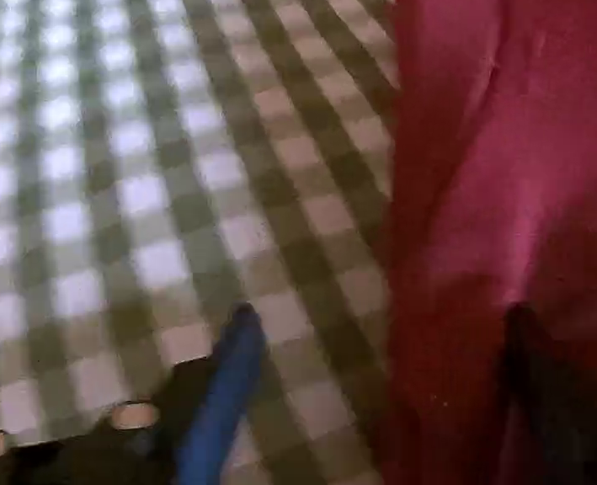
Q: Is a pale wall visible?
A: no
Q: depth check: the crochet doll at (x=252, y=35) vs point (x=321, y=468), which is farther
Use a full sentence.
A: I can't find the crochet doll in this picture.
Q: Can you see a green-and-white checked tablecloth?
A: yes
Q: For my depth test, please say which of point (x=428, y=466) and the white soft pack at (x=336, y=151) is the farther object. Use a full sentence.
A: There isn't a white soft pack in this view.
Q: Camera distance of point (x=241, y=272)? Use a full sentence.
A: Seen from the camera, point (x=241, y=272) lies at a depth of 18.0 centimeters.
Q: distance camera point (x=58, y=227)
Use a full sentence.
A: Judging by eye, point (x=58, y=227) is 18.9 centimeters from the camera.
